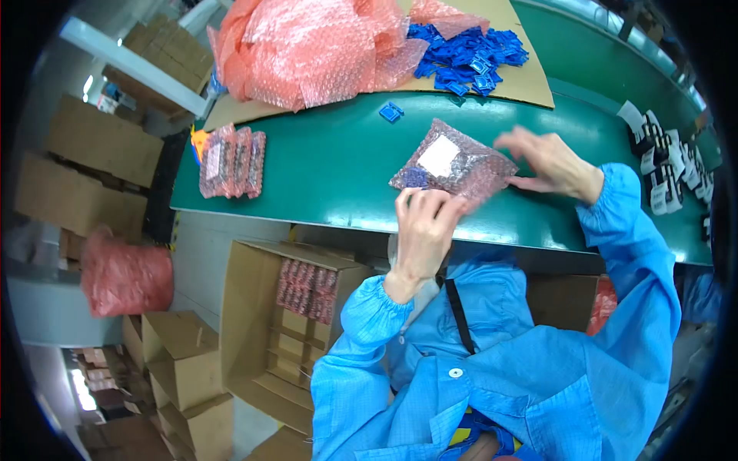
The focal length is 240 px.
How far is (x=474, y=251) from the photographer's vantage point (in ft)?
1.759

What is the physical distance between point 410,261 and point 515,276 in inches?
14.94

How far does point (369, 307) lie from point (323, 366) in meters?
0.122

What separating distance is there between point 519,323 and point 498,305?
0.067 metres

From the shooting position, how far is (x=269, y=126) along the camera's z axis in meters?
0.443

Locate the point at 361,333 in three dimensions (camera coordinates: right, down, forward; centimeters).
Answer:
(-0.7, 14.4, 30.5)

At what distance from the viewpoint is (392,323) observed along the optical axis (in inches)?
11.99

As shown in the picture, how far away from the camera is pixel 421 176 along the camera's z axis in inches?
12.30

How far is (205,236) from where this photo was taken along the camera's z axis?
4.755 ft

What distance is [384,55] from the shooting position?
1.187 ft

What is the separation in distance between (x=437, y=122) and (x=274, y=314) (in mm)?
899

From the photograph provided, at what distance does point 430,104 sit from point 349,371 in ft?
1.480

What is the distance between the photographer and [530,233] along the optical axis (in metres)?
0.293

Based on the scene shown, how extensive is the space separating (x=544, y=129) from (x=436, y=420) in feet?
1.473

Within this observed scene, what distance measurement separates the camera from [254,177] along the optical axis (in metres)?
0.417

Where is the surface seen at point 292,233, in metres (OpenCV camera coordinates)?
(-0.423, 0.030, 1.304)

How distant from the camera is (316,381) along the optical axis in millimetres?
304

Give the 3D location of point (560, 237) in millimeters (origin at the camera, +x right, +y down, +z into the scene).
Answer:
(298, 14, 276)
